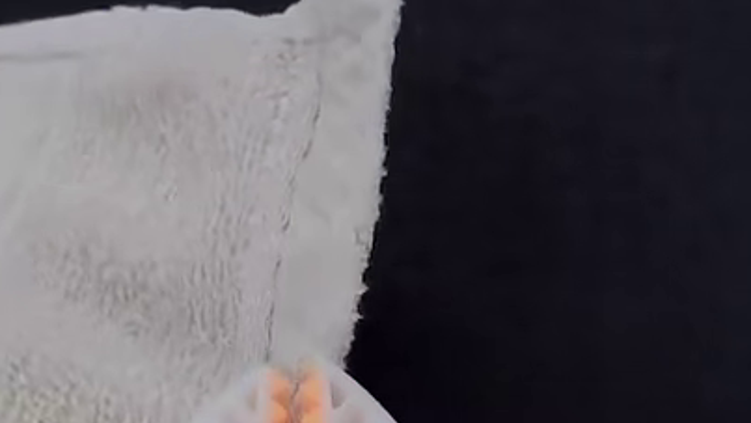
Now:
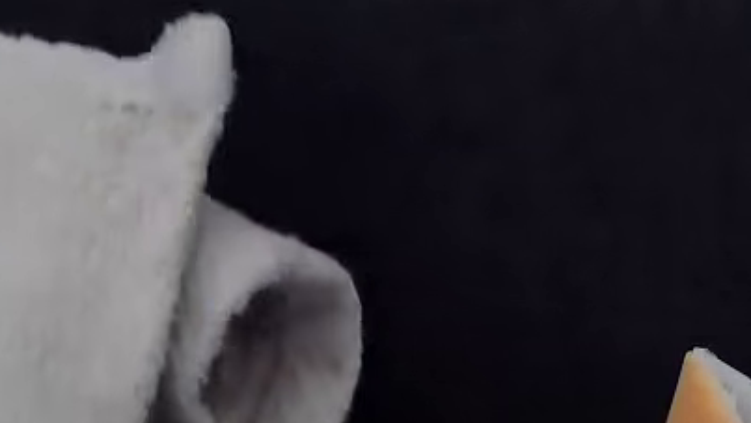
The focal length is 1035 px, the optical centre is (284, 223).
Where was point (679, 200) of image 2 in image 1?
out of view
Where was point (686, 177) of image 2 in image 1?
out of view
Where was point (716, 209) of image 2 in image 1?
out of view
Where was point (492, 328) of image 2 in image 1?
out of view
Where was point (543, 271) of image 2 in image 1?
out of view
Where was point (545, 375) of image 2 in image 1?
out of view
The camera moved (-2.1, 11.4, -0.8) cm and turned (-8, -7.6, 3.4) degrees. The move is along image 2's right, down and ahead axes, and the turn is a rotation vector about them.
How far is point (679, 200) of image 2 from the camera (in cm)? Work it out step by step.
Match in image 1: out of view, so can't triangulate
Estimated depth: about 14.6 cm
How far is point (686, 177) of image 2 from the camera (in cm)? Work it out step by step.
Match in image 1: out of view, so can't triangulate
Estimated depth: about 14.7 cm
